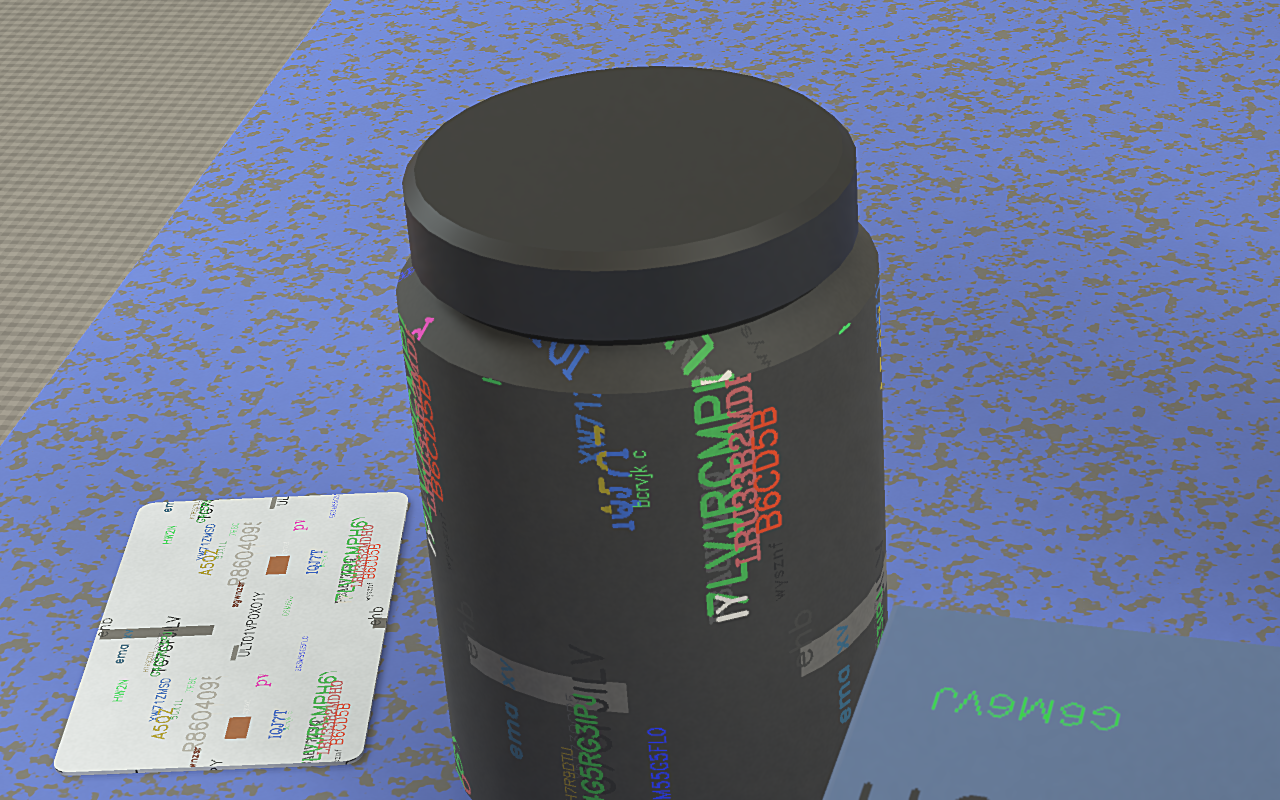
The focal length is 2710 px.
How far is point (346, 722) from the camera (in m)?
0.474
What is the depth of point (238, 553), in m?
0.523
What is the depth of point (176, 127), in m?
2.591
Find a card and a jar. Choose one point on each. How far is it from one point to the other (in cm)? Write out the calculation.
Card: pixel (239, 637), depth ≈ 49.8 cm
Jar: pixel (647, 435), depth ≈ 38.5 cm
Difference in the image plane ≈ 8.4 cm
Depth difference = 49.8 − 38.5 = 11.3 cm
Straight-line distance = √(difference in the image plane² + depth difference²) = √(8.4² + 11.3²) = 14.1 cm
